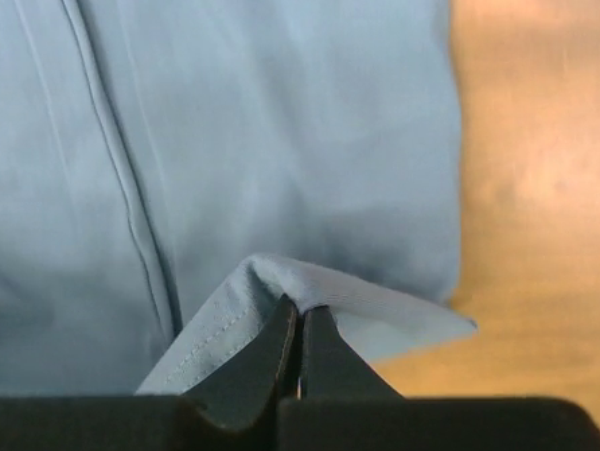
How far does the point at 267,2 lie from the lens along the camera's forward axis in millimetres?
184

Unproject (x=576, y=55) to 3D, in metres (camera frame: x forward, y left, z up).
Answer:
(0.170, -0.091, 0.056)

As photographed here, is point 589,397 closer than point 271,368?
No

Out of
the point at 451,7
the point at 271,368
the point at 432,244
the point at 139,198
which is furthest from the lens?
the point at 139,198

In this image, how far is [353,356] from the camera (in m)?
0.10

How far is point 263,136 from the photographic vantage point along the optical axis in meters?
0.20

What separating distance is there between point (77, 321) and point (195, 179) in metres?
0.10

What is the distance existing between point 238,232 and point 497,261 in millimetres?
102

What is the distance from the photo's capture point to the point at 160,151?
8.27 inches

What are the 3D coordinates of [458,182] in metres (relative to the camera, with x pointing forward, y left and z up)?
(0.190, -0.058, 0.016)

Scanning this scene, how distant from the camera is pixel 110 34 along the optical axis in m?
0.20

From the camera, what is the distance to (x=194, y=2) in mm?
190

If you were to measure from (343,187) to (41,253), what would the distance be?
0.459 feet

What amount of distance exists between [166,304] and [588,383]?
0.18 m

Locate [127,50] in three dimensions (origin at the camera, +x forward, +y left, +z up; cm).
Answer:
(20.2, 6.5, 6.6)

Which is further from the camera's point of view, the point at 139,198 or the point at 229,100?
the point at 139,198

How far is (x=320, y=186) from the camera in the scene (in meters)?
0.20

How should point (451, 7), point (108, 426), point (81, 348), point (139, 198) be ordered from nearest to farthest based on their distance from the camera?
1. point (108, 426)
2. point (451, 7)
3. point (139, 198)
4. point (81, 348)

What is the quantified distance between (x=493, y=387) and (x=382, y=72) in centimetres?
13.7

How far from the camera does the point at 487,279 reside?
0.20 metres

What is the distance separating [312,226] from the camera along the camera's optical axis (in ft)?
0.67

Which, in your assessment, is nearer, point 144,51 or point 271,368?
point 271,368
